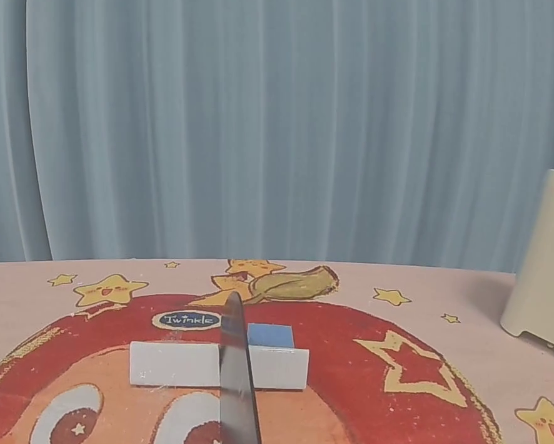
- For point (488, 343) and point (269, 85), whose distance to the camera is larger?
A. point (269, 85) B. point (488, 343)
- A
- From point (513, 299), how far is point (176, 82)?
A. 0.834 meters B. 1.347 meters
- A
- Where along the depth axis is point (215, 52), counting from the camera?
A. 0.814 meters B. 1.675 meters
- A
